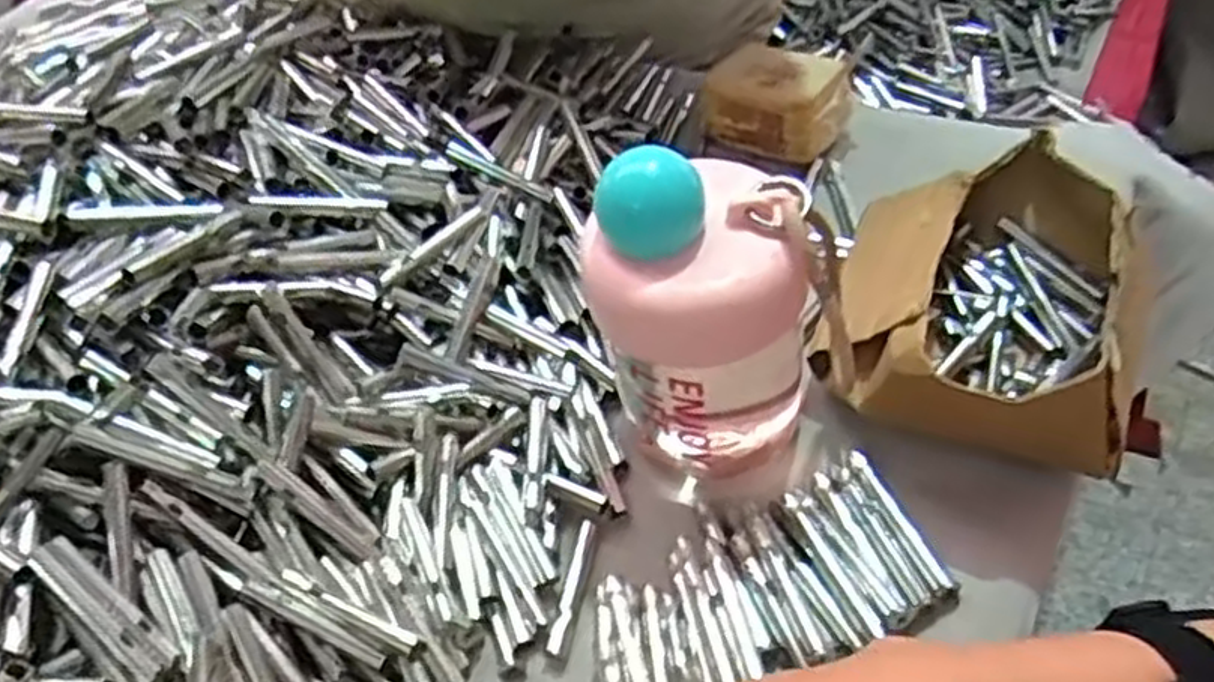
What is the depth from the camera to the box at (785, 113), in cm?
62.0
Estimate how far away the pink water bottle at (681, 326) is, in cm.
43.2
